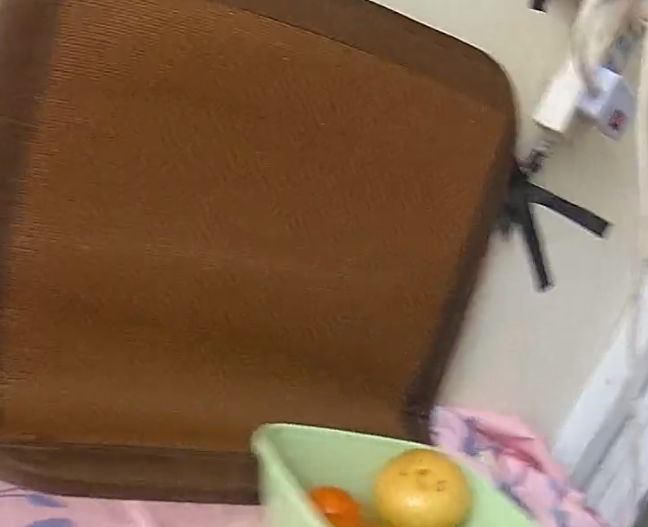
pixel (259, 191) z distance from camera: 41.1 centimetres
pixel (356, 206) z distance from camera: 44.4 centimetres
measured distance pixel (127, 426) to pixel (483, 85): 34.7 centimetres
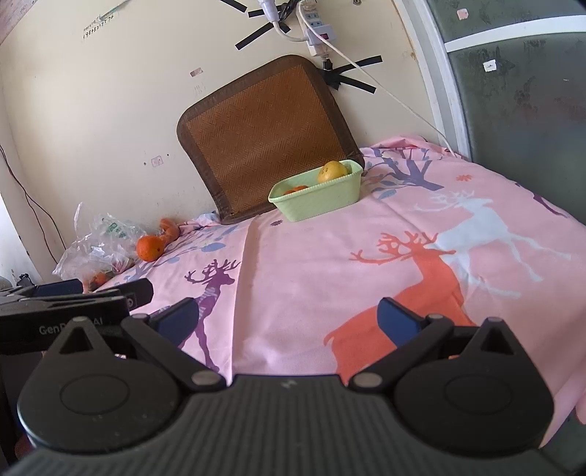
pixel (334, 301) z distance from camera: 26.7 centimetres
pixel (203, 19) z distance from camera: 51.4 centimetres
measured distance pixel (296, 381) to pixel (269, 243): 37.9 centimetres
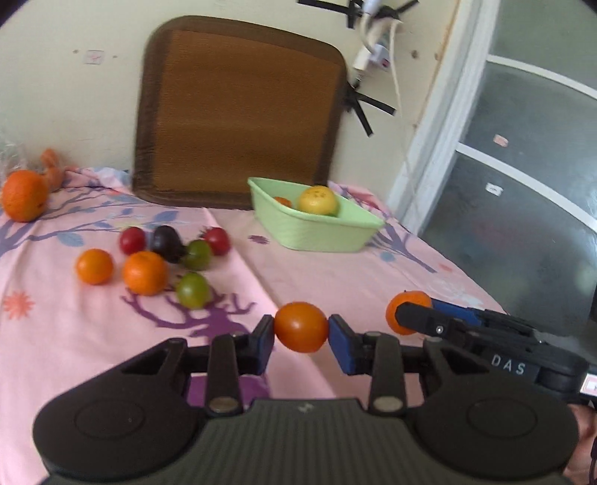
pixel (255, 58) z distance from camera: 37.8 centimetres
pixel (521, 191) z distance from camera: 45.5 centimetres
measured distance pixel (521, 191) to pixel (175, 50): 70.8 centimetres
